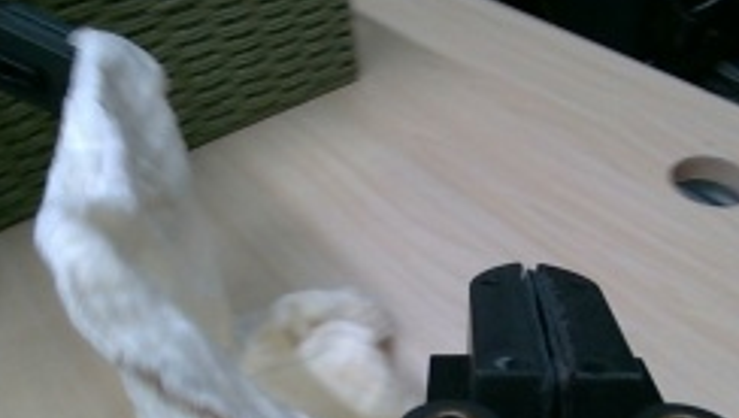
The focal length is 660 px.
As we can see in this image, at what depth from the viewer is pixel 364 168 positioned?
0.411 meters

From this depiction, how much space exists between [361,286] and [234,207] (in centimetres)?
10.3

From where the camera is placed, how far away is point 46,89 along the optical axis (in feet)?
0.804

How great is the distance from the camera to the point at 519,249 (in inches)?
13.47

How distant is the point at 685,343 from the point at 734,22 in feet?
4.842

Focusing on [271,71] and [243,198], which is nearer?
[243,198]

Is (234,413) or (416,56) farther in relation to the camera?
(416,56)

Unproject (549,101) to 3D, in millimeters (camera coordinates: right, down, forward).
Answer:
(124, -74, 447)

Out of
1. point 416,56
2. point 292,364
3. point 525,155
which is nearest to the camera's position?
point 292,364

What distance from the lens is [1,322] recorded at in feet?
1.148

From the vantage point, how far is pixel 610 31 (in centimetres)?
132.7

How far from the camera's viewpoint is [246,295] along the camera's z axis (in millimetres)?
341

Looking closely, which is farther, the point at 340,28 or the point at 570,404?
the point at 340,28

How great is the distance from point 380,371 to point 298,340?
41 mm

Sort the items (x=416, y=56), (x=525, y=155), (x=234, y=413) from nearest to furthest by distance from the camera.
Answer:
1. (x=234, y=413)
2. (x=525, y=155)
3. (x=416, y=56)

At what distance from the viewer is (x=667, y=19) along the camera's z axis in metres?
1.372

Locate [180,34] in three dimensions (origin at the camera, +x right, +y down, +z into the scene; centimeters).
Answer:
(-10.5, -9.8, 40.5)

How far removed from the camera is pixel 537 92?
45.7 centimetres

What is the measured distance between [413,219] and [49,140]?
0.205 m

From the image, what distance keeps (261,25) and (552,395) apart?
38.9 cm

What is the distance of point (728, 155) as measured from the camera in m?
0.382

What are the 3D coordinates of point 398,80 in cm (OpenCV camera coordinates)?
(2.3, -9.3, 49.0)

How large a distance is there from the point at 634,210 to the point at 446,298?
0.401 ft
